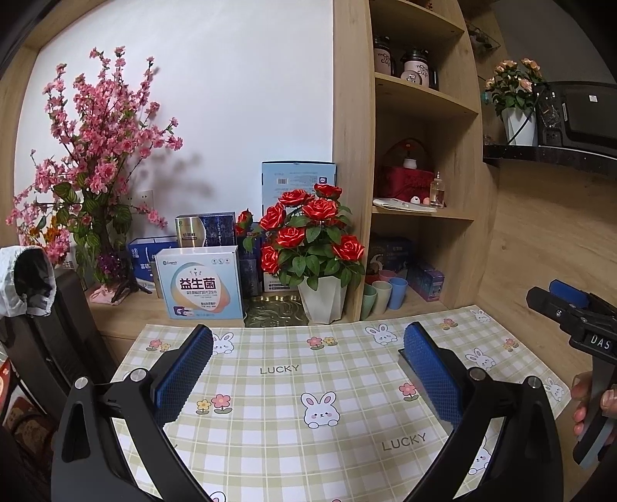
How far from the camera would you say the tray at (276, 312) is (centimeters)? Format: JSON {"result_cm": 80}
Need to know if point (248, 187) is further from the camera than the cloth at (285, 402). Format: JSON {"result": true}
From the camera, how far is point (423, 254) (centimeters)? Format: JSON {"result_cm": 98}
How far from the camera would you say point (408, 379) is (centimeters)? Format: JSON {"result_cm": 48}
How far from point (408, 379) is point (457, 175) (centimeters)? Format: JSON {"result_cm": 71}
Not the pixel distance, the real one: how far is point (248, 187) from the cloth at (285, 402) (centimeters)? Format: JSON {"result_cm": 76}
